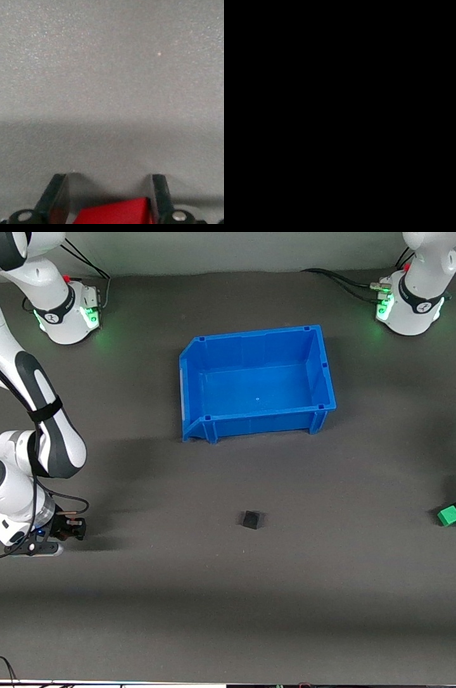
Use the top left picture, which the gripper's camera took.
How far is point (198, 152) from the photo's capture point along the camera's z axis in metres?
0.16

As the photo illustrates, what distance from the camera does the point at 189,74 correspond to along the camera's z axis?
0.15m

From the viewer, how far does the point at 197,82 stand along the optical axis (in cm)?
15.5

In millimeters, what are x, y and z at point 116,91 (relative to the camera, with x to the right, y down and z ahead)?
(2, -11, 158)

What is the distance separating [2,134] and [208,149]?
0.353 feet

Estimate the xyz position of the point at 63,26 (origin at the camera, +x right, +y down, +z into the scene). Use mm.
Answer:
(-25, -45, 157)

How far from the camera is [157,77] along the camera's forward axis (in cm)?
15.6

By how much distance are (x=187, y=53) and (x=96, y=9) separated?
5.2 centimetres

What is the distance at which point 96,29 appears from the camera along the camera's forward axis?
0.513 ft

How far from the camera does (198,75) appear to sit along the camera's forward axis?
6.10 inches

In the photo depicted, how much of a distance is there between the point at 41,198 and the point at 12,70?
0.07 m

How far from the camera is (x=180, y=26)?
0.503 ft

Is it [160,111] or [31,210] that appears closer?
[31,210]

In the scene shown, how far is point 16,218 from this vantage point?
120mm

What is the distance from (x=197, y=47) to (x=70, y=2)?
0.07m

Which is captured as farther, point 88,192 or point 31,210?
point 88,192

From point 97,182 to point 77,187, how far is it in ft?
0.04

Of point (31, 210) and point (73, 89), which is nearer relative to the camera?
point (31, 210)

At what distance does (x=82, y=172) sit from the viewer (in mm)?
163

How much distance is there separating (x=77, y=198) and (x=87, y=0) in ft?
0.34

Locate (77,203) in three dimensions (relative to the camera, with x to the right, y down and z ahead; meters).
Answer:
(-0.018, 0.047, 0.165)
